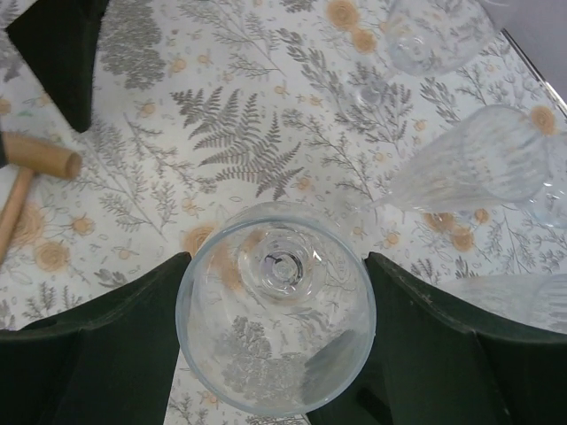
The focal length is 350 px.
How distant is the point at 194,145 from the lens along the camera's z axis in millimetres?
360

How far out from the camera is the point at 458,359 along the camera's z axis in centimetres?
7.0

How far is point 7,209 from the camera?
1.007 ft

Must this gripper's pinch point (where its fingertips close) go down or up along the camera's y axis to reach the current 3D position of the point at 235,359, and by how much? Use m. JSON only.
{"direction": "down", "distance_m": 0.041}

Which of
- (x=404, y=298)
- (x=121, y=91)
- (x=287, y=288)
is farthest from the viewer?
(x=121, y=91)

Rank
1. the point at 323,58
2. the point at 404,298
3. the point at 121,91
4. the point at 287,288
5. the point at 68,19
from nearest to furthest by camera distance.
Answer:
the point at 404,298, the point at 287,288, the point at 68,19, the point at 121,91, the point at 323,58

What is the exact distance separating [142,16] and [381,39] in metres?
0.273

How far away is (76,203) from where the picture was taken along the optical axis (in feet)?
1.093

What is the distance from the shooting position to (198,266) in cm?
14.0

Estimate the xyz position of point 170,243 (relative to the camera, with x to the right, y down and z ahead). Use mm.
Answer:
(-112, 26, 344)

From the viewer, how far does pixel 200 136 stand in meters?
0.363

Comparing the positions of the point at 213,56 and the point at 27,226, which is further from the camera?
the point at 213,56

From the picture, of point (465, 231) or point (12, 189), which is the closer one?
point (12, 189)

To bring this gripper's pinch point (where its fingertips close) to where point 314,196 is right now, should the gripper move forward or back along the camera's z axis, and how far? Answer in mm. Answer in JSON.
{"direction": "forward", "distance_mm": 228}

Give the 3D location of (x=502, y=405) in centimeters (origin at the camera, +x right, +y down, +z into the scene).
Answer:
(3.8, 3.3, 6.0)

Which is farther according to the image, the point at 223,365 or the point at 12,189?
the point at 12,189

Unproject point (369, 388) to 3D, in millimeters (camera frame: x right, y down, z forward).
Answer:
(86, 171, 344)

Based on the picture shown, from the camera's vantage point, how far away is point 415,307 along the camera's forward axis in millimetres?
93

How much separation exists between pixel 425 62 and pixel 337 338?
390mm

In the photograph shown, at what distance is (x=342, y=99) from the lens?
1.302 ft

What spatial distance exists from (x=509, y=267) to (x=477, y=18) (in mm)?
322

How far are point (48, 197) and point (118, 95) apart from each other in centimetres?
12.2

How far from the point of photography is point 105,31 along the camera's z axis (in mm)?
358

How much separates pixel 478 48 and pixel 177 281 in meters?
0.490

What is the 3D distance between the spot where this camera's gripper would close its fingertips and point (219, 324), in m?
0.039

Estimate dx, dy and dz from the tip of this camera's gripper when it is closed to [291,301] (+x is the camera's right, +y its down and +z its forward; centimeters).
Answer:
(0.5, 2.1, 1.5)

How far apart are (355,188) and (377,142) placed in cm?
6.1
